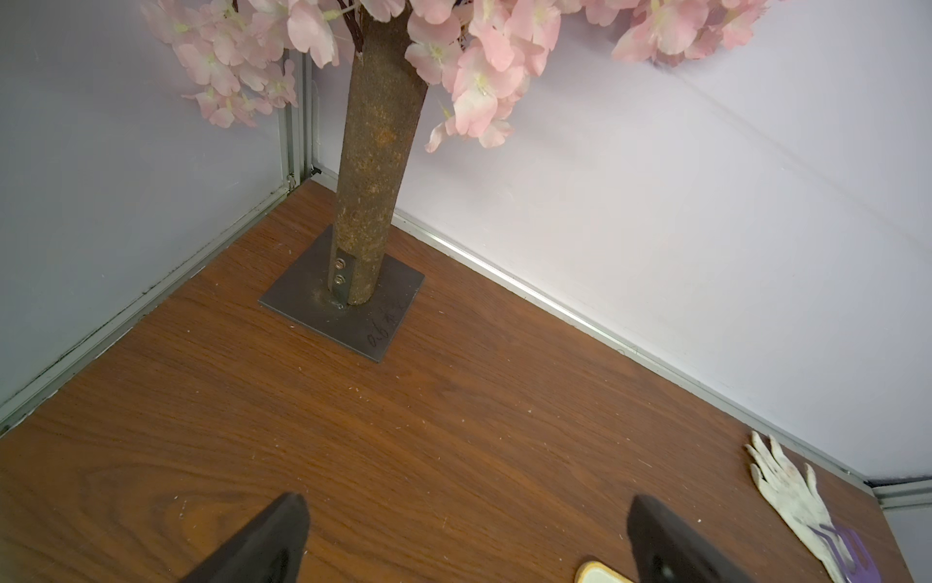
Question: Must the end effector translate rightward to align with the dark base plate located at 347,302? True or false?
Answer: false

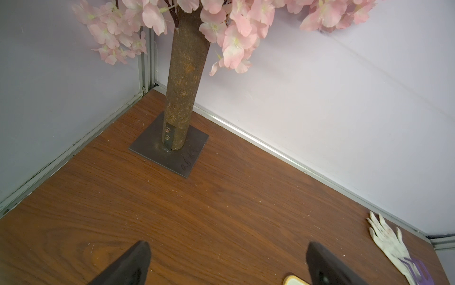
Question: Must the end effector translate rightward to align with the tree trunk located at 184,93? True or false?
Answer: false

